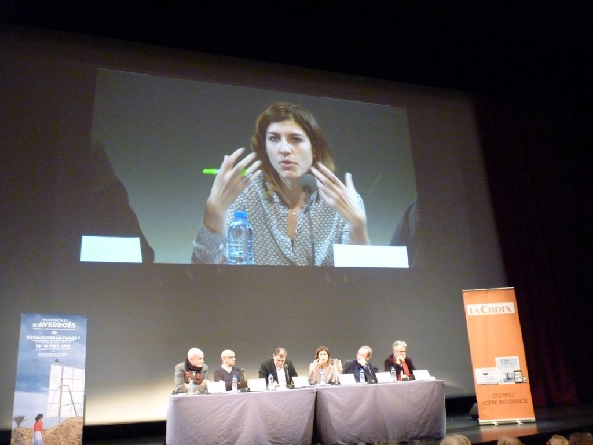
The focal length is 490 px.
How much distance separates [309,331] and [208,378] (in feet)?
3.38

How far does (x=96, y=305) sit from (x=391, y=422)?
2.53 metres

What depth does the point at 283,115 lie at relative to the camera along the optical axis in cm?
504

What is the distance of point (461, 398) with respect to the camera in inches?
194

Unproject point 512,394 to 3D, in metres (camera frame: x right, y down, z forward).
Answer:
(1.71, 1.36, 3.88)

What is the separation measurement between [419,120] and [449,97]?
2.04 feet

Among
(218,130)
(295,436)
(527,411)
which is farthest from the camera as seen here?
(218,130)

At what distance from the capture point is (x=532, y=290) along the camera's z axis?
5535 mm

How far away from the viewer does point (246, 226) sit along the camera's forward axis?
4535mm

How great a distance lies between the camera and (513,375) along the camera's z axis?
12.8 feet

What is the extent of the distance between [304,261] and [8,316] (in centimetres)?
253

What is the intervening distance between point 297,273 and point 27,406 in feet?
7.89

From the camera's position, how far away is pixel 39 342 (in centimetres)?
339

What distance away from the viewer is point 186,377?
341cm

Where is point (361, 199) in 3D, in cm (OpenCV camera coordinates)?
(66, -24, 498)

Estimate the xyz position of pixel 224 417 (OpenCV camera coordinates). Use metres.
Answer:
(-0.44, 1.18, 2.97)

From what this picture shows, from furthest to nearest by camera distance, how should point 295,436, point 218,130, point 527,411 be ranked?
1. point 218,130
2. point 527,411
3. point 295,436

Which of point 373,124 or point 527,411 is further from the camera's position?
point 373,124

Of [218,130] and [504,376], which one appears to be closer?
[504,376]

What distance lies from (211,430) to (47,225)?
92.6 inches

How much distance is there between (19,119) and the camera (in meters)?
4.31

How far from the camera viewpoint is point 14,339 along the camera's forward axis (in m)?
3.89

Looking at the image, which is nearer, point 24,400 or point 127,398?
point 24,400
